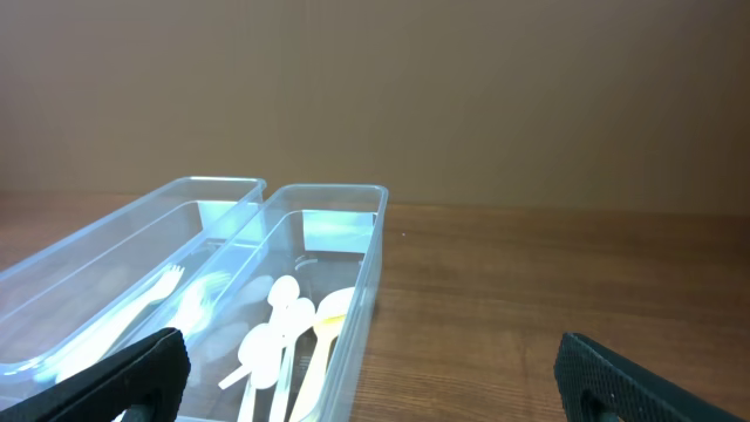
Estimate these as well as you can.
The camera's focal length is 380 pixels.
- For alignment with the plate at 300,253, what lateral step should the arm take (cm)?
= Plate not found.
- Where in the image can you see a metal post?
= No metal post in view.
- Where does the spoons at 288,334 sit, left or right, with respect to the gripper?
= left
